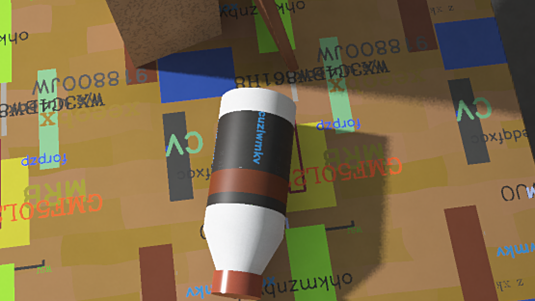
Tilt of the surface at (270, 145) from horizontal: 26 deg
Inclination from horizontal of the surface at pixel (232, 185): 20 deg
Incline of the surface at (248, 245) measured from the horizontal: 28 deg
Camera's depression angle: 70 deg
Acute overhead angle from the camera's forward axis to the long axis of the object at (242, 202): 4 deg
